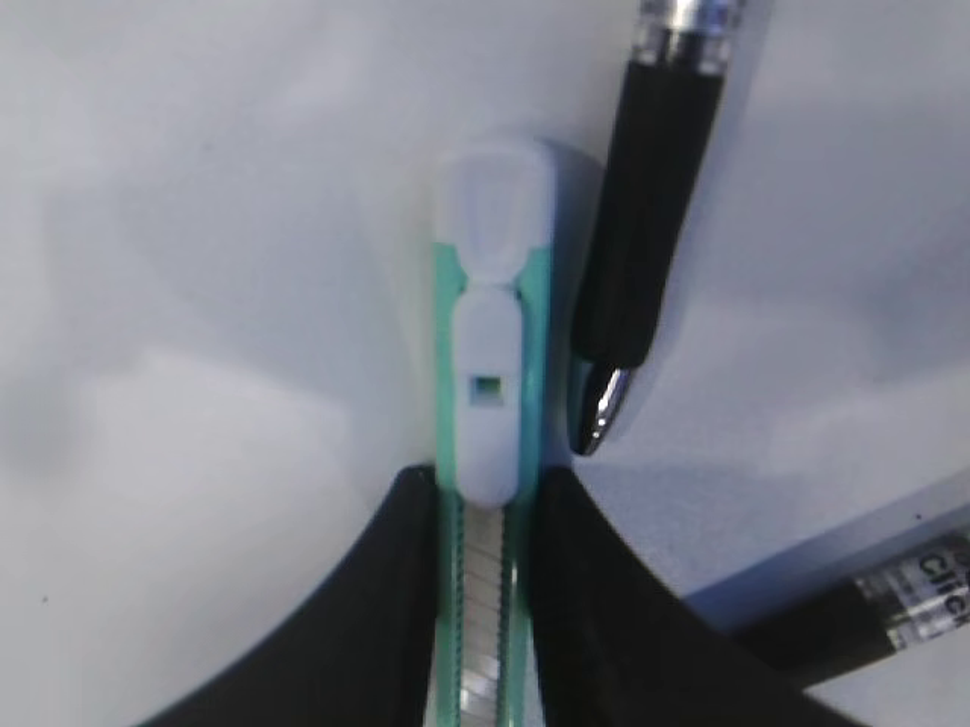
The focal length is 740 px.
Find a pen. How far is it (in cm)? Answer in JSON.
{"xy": [682, 49], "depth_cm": 8.7}
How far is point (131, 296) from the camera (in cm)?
11.0
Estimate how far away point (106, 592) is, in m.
0.130
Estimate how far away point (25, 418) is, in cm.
11.8
